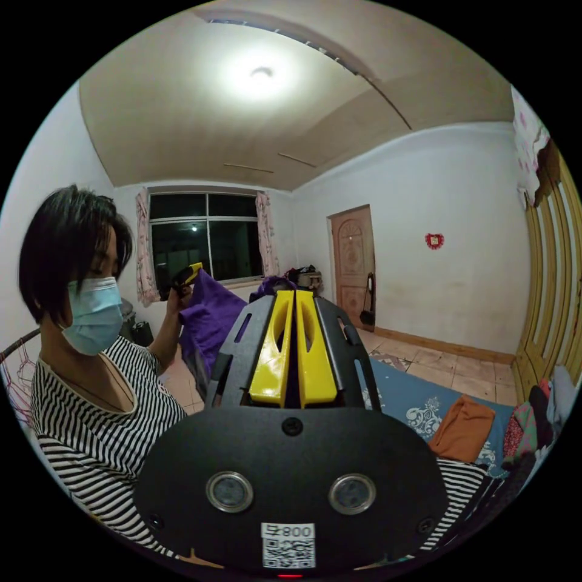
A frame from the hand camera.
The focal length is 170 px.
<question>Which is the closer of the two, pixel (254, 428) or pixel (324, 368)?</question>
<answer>Pixel (254, 428) is closest.</answer>
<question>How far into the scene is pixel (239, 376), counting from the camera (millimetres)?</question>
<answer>The camera is 64mm from pixel (239, 376).</answer>
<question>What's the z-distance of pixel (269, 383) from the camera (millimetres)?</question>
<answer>It's roughly 62mm from the lens.</answer>
